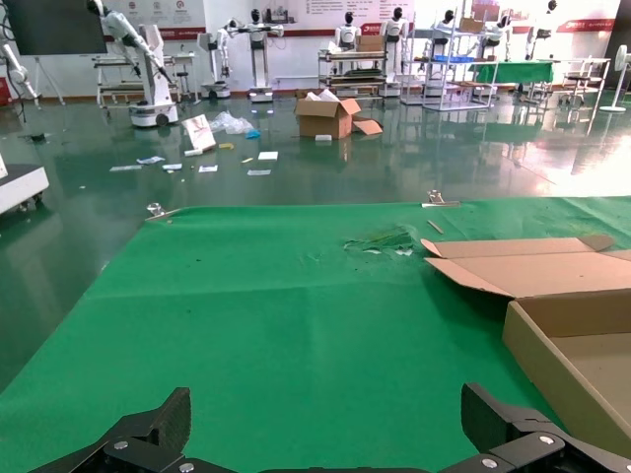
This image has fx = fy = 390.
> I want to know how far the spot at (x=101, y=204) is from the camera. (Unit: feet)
8.8 feet.
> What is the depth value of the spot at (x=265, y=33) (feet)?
16.6 feet.
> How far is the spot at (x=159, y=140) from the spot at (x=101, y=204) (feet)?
5.6 feet.
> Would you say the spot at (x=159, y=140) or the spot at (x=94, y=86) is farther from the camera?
The spot at (x=94, y=86).
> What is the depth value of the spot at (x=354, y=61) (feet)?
16.5 feet.
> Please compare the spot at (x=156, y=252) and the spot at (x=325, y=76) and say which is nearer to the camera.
The spot at (x=156, y=252).
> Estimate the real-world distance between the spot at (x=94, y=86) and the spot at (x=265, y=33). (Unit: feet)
8.4 feet.
